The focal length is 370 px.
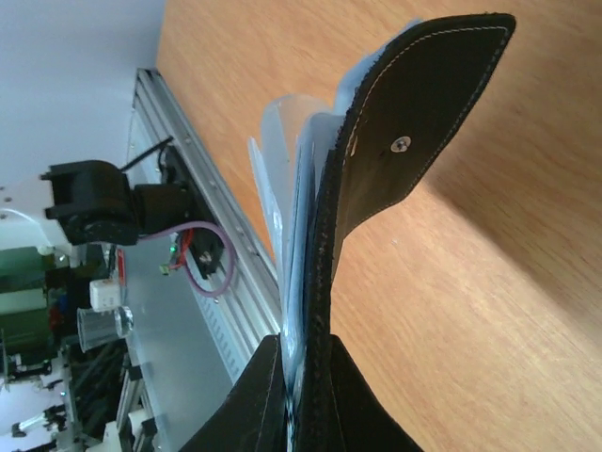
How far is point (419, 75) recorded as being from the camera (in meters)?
0.105

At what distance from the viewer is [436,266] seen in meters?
0.207

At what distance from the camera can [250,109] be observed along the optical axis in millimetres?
354

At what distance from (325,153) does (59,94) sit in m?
0.679

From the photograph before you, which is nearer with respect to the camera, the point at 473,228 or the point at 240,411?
the point at 240,411

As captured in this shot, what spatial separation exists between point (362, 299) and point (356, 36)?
176 mm

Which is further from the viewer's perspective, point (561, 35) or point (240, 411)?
point (561, 35)

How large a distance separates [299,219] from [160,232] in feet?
1.311

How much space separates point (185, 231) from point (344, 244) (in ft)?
0.859

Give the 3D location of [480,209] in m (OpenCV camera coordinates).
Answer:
(0.091, -0.007, 0.185)

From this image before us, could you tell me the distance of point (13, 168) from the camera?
2.114ft

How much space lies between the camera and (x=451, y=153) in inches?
7.66

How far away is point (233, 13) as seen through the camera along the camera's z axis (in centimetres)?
36.8

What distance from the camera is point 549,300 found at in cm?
16.2

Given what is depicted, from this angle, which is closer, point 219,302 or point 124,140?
point 219,302

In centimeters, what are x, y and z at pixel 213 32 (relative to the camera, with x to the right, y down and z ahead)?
(-9.3, -21.0, 40.5)

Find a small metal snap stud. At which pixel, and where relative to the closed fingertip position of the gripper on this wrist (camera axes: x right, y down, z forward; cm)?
(401, 145), offset (3.5, -6.1, 3.3)

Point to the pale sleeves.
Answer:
(283, 169)

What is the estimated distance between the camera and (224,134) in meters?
0.402
